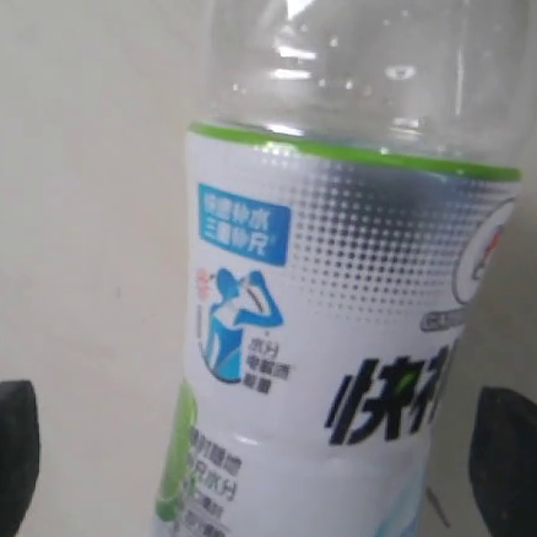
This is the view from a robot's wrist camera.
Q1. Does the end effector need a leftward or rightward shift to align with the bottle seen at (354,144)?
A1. Right.

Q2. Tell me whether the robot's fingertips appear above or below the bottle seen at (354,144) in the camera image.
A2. Below.

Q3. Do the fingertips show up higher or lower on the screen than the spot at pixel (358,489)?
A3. Higher.

